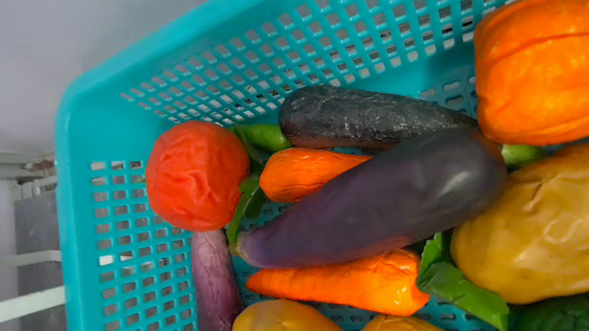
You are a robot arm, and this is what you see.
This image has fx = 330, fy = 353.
### Give the dark purple eggplant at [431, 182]'s coordinates in the camera frame, in centimeters, with axes x right, y down, z forward.
5.9, 0.6, 14.9

